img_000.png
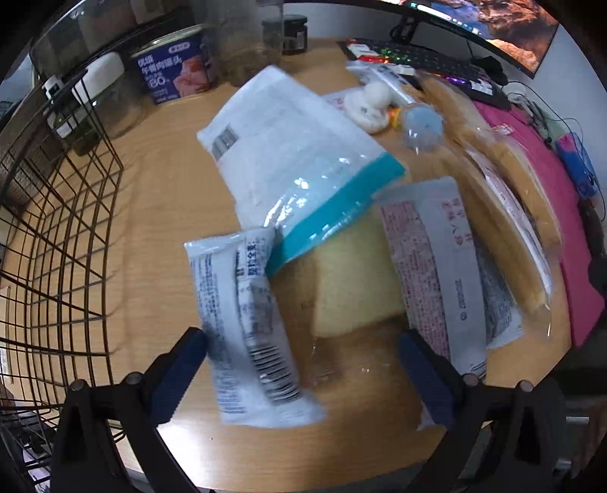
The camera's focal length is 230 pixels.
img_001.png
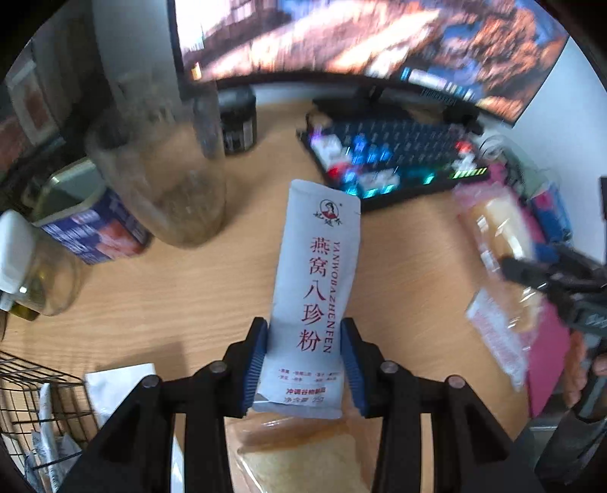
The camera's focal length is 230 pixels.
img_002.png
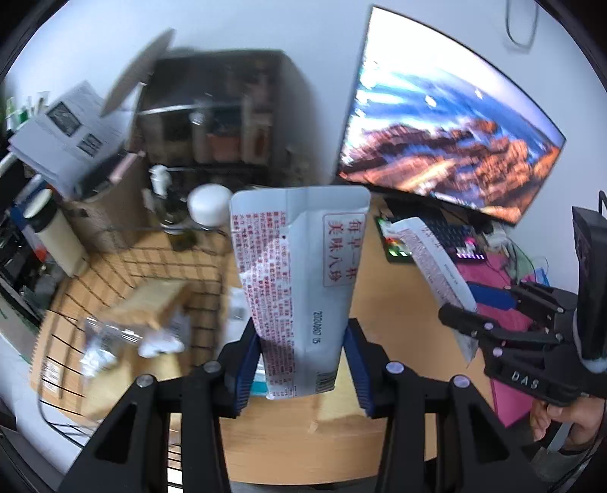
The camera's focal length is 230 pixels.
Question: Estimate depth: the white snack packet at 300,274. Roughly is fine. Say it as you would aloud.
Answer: Eighty-eight millimetres

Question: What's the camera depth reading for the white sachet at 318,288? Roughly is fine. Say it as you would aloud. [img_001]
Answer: One hundred twenty-two millimetres

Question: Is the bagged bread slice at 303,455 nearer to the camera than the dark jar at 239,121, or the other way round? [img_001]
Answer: The bagged bread slice

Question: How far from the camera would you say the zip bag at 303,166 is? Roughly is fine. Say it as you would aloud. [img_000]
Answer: One hundred twenty-seven millimetres

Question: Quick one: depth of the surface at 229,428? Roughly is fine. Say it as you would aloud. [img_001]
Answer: One hundred thirty-four millimetres

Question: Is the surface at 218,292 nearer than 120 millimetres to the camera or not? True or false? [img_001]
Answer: False

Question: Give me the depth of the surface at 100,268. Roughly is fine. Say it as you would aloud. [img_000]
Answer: One hundred thirty-eight millimetres

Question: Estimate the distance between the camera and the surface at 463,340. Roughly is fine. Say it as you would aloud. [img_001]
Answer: One hundred eighty-two millimetres

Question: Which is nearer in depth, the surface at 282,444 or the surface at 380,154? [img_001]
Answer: The surface at 282,444

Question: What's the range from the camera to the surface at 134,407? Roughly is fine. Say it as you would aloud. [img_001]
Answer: Forty-nine millimetres

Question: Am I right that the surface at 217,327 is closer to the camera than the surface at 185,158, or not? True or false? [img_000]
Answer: True

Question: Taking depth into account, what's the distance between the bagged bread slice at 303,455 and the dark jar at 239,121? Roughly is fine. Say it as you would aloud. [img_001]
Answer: Two hundred ninety-two millimetres

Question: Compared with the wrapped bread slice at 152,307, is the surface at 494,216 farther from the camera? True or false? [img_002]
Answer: True

